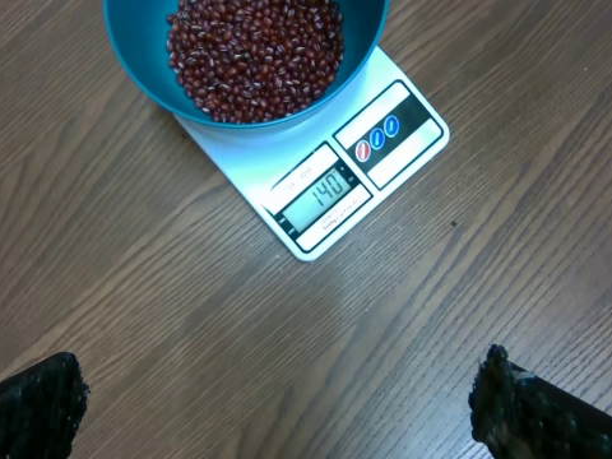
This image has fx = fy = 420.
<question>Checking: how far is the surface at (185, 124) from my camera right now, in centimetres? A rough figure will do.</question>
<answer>31 cm.</answer>
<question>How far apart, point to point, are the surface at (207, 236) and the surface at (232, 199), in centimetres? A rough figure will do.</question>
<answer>4 cm.</answer>
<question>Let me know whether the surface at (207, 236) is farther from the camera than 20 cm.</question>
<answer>Yes.</answer>
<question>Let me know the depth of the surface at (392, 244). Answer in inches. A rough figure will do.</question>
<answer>13 in.</answer>
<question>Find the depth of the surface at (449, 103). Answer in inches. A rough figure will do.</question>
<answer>13 in.</answer>
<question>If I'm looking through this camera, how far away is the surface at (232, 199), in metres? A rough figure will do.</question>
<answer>0.33 m.</answer>
